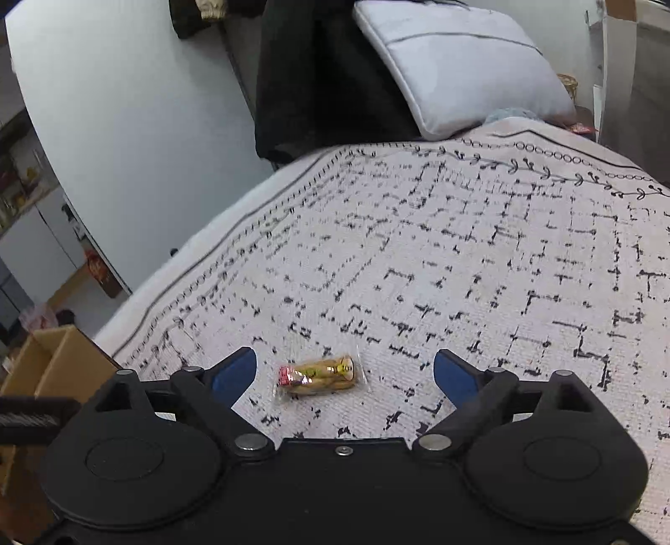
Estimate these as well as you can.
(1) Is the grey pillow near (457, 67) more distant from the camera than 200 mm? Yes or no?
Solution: yes
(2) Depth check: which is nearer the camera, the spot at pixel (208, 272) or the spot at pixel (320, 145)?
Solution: the spot at pixel (208, 272)
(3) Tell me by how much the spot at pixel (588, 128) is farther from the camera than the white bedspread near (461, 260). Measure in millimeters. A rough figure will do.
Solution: approximately 177 mm
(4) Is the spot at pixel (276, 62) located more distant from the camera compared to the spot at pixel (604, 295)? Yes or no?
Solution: yes
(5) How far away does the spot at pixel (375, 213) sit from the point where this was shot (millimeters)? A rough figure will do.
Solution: approximately 305 mm
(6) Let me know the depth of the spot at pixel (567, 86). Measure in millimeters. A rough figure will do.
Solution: approximately 440 mm
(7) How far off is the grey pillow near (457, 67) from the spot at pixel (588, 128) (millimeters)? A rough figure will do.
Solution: approximately 310 mm
